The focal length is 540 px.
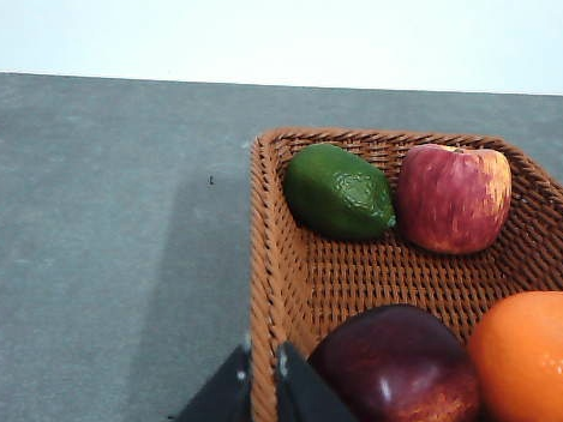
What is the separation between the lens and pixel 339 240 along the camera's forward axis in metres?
0.37

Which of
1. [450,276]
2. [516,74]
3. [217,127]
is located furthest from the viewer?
[516,74]

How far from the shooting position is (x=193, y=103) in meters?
0.65

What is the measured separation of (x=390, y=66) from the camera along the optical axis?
716 millimetres

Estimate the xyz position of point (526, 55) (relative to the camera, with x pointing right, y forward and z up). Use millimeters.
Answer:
(314, 718, 199)

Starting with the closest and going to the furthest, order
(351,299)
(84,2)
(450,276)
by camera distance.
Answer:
(351,299) → (450,276) → (84,2)

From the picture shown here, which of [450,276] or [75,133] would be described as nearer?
[450,276]

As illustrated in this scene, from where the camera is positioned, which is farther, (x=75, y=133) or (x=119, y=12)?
(x=119, y=12)

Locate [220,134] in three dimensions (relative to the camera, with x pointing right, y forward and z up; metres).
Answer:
(-0.063, 0.565, 0.079)

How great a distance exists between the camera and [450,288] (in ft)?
1.13

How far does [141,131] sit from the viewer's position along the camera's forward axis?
22.16 inches

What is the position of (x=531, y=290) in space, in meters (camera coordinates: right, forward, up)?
(0.150, 0.331, -0.048)

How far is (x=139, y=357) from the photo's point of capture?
0.29 m

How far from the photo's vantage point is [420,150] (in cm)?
35.9

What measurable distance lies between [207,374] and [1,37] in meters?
0.58

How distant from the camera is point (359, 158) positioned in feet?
1.22

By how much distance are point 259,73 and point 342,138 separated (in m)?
0.34

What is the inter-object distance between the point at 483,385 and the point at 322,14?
1.812 ft

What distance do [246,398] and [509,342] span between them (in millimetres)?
159

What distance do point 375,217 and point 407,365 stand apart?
0.16 m

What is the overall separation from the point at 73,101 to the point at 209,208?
0.29m

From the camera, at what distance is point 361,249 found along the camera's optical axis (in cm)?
37.2

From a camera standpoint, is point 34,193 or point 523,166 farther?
point 34,193
